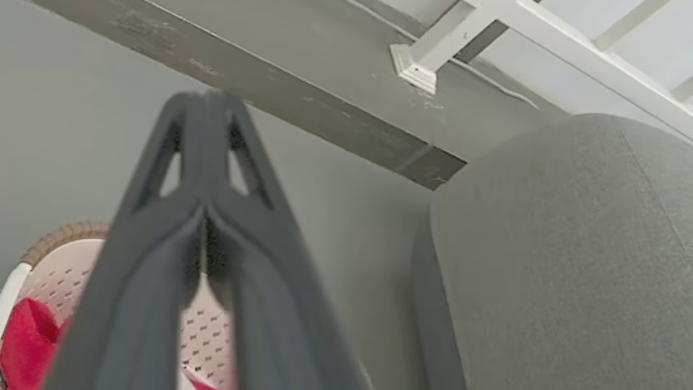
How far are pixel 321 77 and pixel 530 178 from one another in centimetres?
29.2

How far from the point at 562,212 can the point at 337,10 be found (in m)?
0.491

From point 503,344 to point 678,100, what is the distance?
0.691m

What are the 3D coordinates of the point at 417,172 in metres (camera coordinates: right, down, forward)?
(0.096, -0.035, 0.988)

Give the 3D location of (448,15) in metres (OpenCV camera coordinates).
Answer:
(0.146, -0.259, 0.982)

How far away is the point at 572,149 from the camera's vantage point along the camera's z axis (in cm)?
69.0

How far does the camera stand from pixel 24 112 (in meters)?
0.598

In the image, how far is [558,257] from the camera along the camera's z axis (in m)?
0.641

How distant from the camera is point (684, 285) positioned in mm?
580

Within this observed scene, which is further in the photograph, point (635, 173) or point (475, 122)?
point (475, 122)

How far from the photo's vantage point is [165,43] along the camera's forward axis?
75.2cm

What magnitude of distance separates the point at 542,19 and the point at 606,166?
38.3cm

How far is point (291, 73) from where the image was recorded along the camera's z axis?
821 mm

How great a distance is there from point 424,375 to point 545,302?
7.92 inches

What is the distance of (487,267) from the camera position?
0.692m

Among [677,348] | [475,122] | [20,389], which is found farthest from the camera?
[475,122]

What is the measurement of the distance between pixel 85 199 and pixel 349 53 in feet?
1.567

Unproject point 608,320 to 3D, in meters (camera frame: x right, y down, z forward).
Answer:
(0.196, 0.093, 0.590)

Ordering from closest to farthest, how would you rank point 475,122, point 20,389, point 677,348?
point 20,389 < point 677,348 < point 475,122

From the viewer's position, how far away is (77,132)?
63.3 centimetres

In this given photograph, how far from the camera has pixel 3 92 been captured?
1.944ft

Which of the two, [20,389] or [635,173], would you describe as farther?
[635,173]
